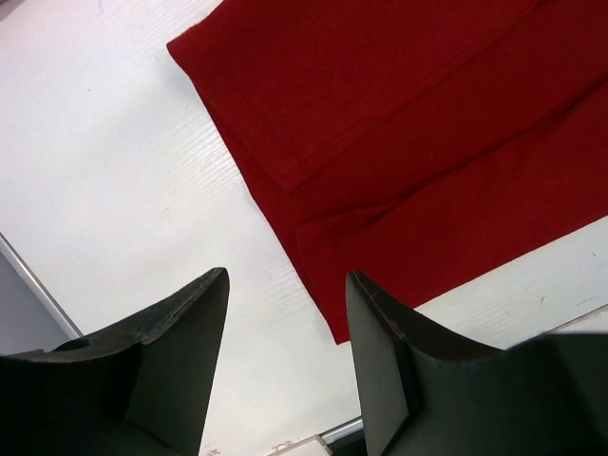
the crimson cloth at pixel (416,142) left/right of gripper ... Right.
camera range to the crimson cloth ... 25.6 cm.
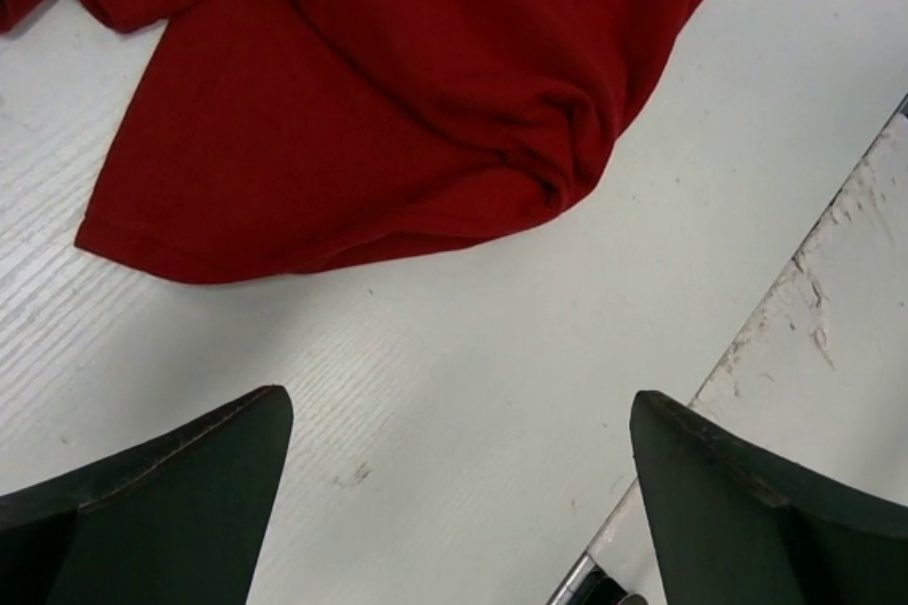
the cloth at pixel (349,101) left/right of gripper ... Left.
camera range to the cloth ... 27.3 cm.
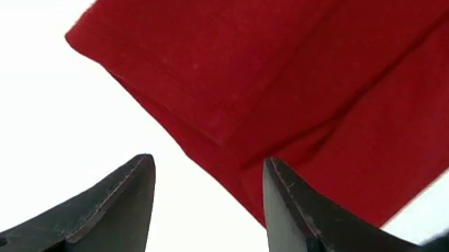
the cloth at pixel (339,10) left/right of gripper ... Right.
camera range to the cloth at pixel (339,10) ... 27.6 cm.
